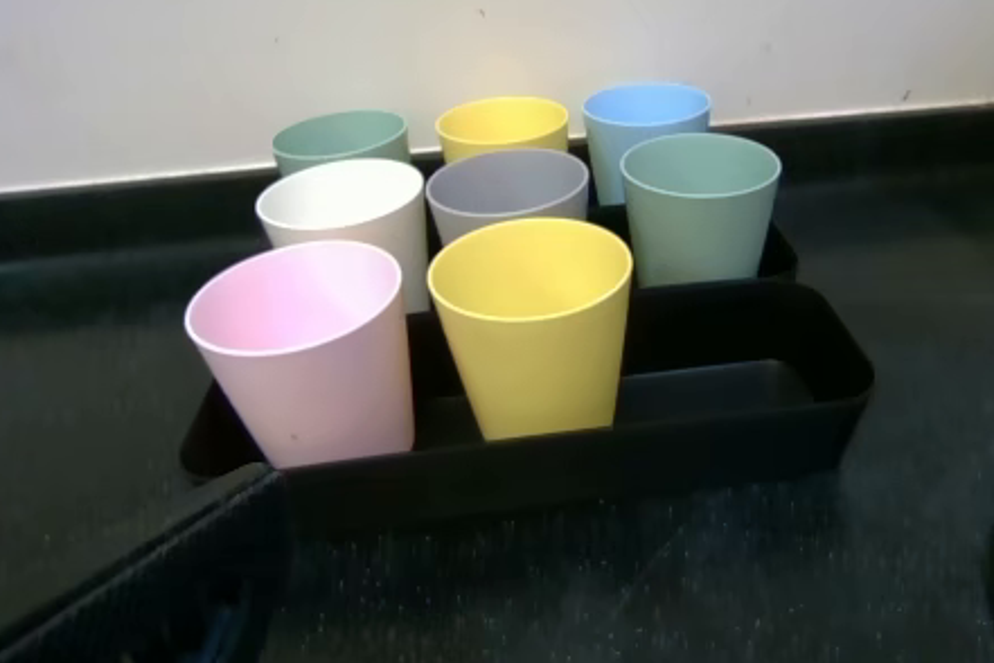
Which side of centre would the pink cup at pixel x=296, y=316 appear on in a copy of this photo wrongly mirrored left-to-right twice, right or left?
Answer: left
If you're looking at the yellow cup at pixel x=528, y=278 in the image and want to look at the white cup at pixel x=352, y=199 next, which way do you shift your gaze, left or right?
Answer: left
